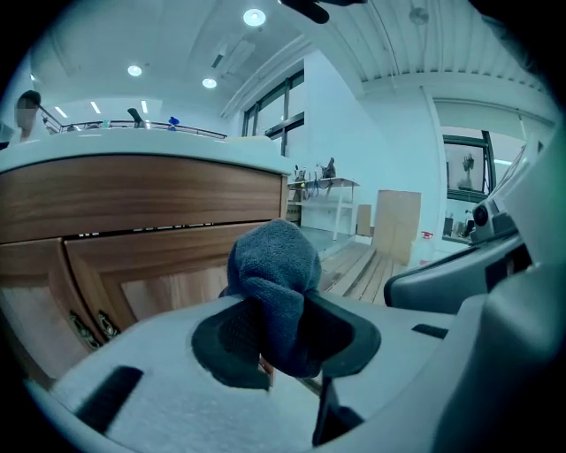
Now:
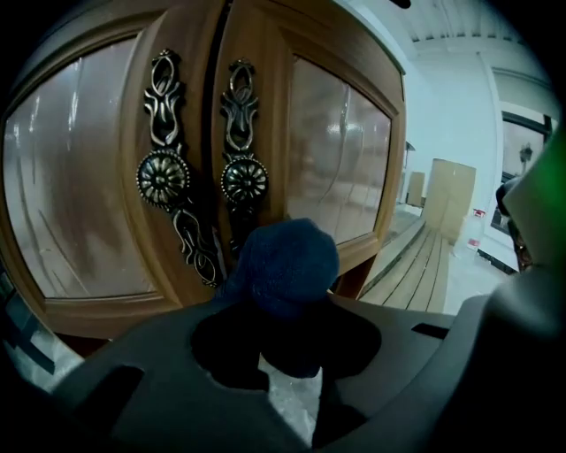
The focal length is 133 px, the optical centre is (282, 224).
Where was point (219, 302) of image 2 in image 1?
on the gripper
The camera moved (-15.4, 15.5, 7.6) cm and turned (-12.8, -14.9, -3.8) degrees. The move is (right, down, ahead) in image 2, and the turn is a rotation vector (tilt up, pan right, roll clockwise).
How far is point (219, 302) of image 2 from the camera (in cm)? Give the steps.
Same point in image 1: it moves with the camera, so can't triangulate
Estimated depth ≈ 8.6 cm
